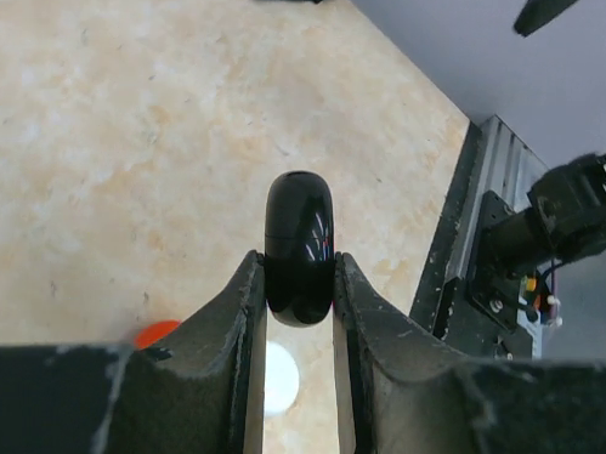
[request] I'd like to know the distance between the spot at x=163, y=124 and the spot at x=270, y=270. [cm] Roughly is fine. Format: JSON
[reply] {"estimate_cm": 28}
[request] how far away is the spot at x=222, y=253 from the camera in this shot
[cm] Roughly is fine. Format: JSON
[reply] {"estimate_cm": 35}
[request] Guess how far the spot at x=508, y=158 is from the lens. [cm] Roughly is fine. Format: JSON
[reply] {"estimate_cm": 72}
